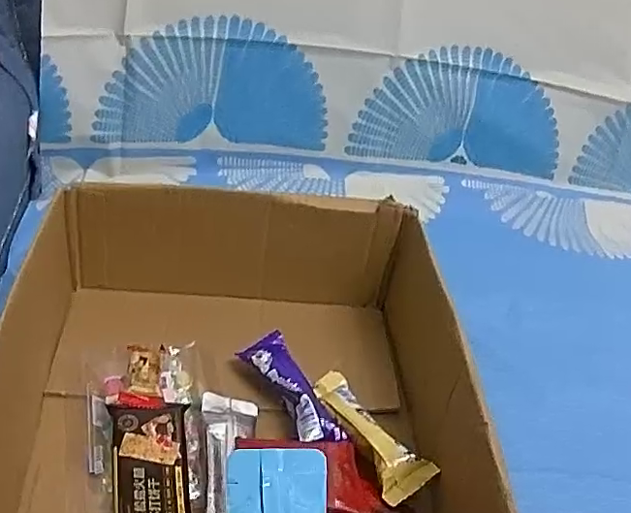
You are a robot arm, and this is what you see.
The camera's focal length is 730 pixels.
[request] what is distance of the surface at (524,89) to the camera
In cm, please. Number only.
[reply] 88.0
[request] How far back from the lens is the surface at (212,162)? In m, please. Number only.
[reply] 0.867
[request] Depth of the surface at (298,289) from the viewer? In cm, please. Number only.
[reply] 62.3
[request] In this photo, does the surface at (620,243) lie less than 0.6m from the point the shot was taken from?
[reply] No
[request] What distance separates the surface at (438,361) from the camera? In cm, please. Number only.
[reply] 48.7
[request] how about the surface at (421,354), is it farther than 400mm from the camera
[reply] Yes
